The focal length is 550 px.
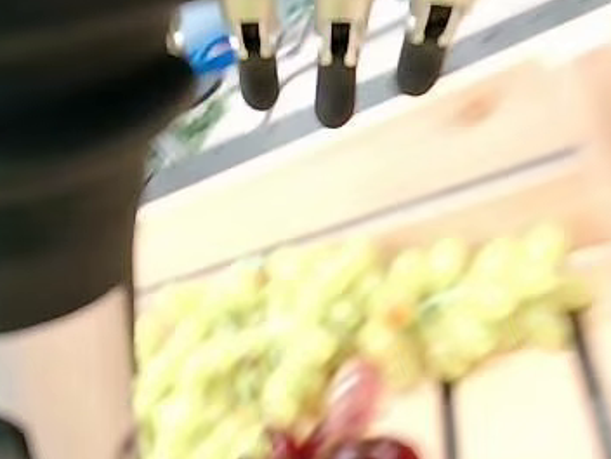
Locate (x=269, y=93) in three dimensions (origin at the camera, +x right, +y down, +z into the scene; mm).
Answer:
(-12, -45, 180)

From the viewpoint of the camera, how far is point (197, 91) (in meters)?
0.066

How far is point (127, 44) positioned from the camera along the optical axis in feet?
0.175

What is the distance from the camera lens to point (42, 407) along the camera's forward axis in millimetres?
73

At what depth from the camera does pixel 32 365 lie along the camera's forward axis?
2.71 inches

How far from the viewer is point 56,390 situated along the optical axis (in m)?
0.072

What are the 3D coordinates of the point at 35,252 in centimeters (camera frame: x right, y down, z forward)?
(-3.0, 0.3, 5.9)

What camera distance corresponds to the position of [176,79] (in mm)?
61

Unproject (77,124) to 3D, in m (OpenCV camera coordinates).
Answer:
(-0.023, -0.010, 0.053)

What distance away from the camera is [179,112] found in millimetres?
64

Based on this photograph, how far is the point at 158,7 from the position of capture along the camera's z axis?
2.09 inches

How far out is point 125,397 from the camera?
83mm

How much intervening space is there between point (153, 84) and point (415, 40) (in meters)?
0.111

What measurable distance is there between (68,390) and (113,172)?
0.111 ft
